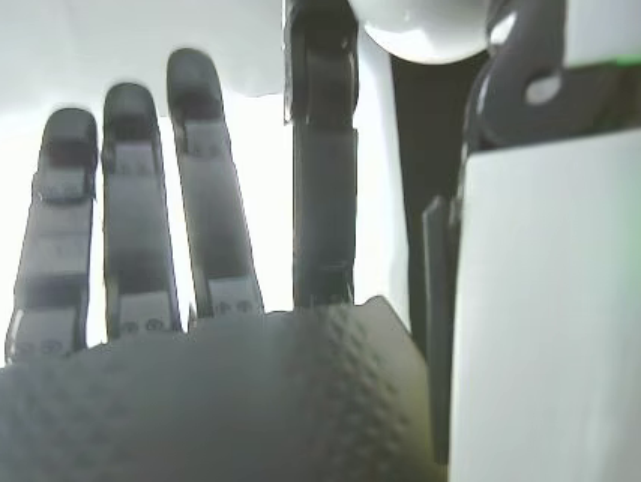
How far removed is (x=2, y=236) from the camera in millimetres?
307

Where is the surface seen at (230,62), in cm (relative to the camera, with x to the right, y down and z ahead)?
(-8.1, -16.0, 45.0)

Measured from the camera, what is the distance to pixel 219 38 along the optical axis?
44.5 cm

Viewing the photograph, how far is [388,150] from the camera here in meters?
0.679

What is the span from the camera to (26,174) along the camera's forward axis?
32.1cm

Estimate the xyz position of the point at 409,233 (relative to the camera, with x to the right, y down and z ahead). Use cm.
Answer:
(13.4, -1.1, 73.0)

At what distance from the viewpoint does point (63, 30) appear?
1.137 ft

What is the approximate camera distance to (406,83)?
72.8 cm

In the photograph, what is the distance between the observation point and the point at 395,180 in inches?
27.34

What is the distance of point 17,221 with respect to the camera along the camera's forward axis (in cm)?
31.4

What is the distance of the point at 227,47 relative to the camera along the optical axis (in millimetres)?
449
